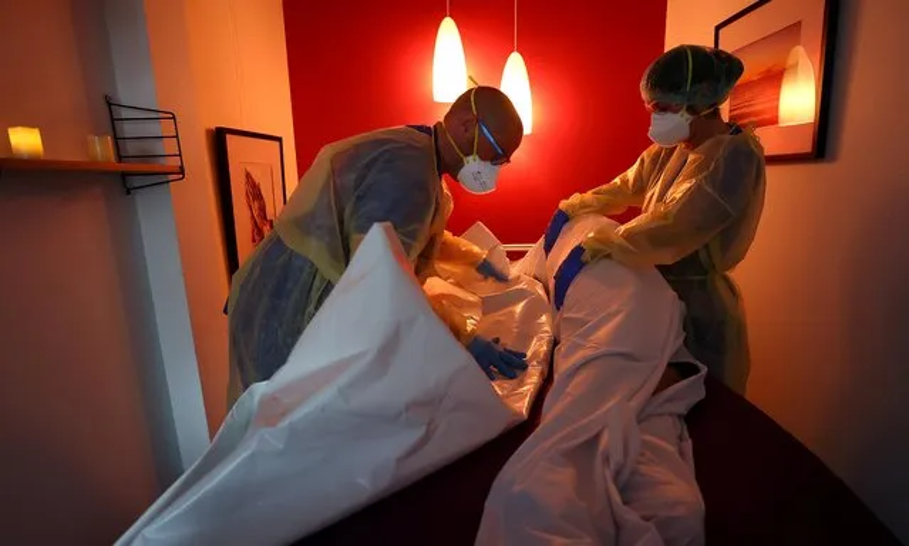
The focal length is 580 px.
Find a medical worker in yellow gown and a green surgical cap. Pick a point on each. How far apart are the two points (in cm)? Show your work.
Medical worker in yellow gown: at (684, 202), depth: about 144.7 cm
Green surgical cap: at (692, 77), depth: about 149.1 cm
Difference in the image plane: about 32.8 cm
Depth difference = 149.1 - 144.7 = 4.4 cm
Total distance = sqrt(difference in the image plane^2 + depth difference^2) = sqrt(32.8^2 + 4.4^2) = 33.1 cm
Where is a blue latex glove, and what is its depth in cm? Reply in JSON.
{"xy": [568, 275], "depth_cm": 145.8}
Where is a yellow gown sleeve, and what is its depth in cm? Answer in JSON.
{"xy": [684, 212], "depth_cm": 144.4}
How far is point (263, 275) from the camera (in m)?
1.433
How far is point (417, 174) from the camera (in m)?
1.300
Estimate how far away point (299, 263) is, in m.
1.394
